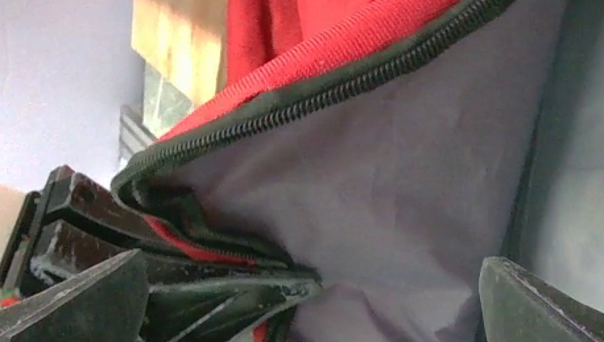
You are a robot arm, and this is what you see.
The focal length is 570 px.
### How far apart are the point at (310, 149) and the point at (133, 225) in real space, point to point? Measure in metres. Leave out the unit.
0.085

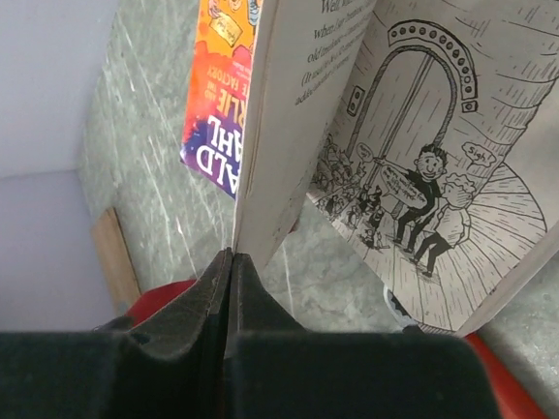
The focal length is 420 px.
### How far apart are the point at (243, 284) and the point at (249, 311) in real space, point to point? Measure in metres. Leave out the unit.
0.018

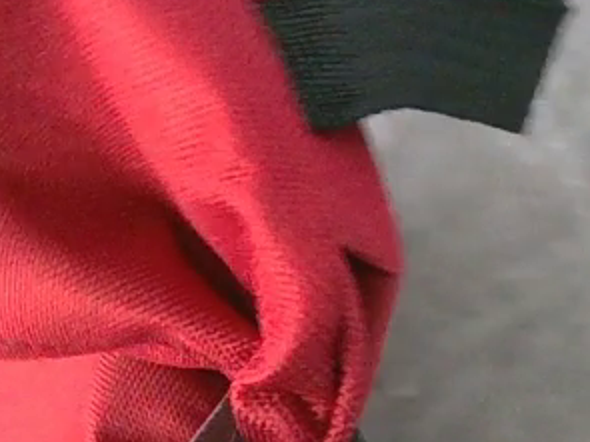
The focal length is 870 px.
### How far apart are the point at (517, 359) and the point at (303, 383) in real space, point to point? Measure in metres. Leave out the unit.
0.218

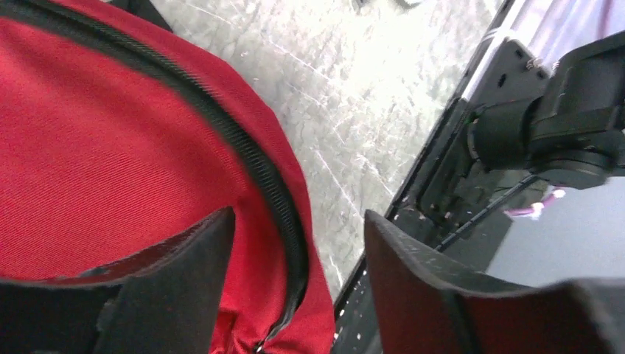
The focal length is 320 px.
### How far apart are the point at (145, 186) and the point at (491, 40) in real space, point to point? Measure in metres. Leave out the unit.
0.343

